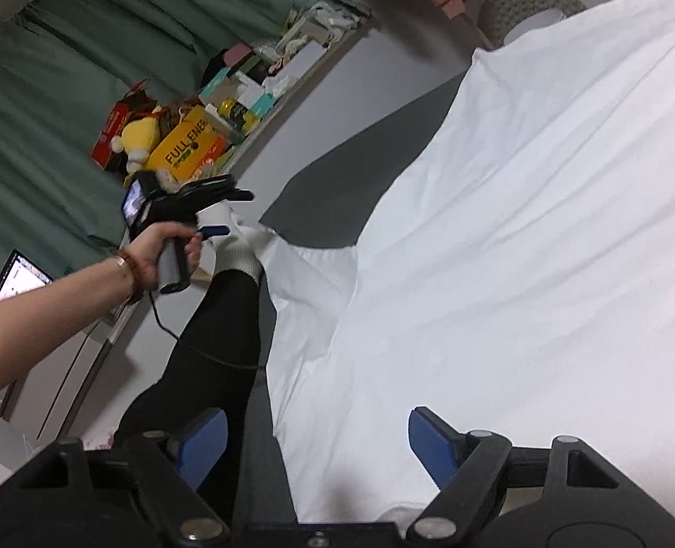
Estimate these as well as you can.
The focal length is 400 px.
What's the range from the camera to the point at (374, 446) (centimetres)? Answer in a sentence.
Seen from the camera, the point at (374, 446) lies at a depth of 21.9 cm.
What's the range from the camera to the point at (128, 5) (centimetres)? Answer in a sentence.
Seen from the camera, the point at (128, 5) lies at a depth of 128.7 cm.
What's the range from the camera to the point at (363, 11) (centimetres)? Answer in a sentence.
Seen from the camera, the point at (363, 11) lies at a depth of 113.6 cm.
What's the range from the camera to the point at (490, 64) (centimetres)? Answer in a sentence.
Seen from the camera, the point at (490, 64) lies at a depth of 42.1 cm.
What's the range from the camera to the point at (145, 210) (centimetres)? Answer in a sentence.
Seen from the camera, the point at (145, 210) lies at a depth of 48.5 cm.
